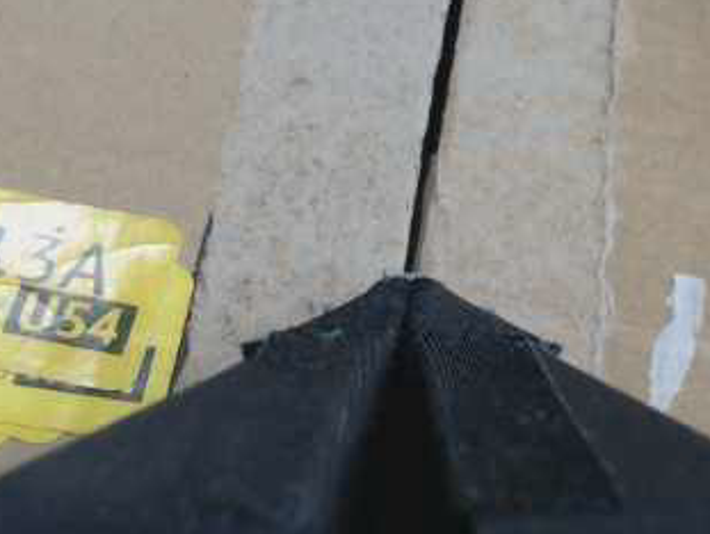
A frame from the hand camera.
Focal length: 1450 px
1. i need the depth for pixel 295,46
About 8.2 inches
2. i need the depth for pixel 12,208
About 7.5 inches
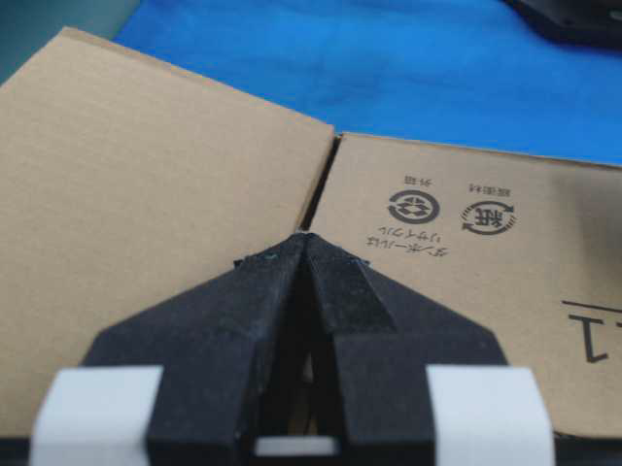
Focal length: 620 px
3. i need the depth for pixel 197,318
About 3.3 inches
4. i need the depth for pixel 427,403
About 2.6 inches
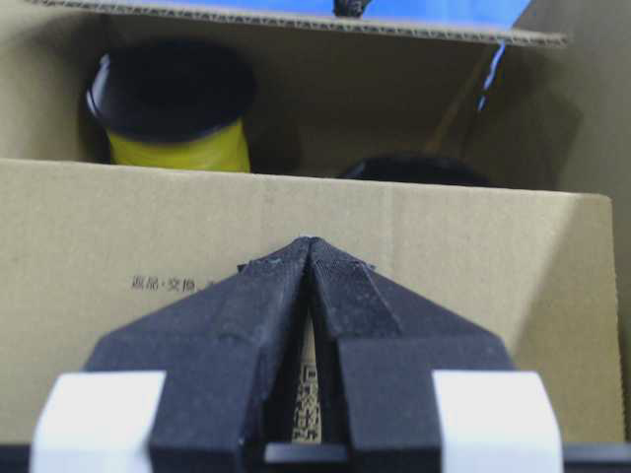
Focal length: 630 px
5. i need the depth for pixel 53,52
About 10.6 inches
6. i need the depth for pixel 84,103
About 11.8 inches
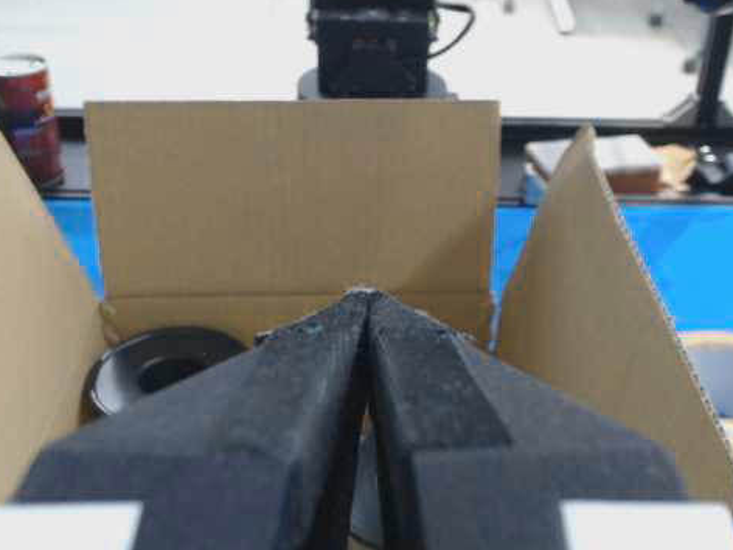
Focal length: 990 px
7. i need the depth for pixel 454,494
About 2.8 inches
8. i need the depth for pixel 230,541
About 2.6 inches
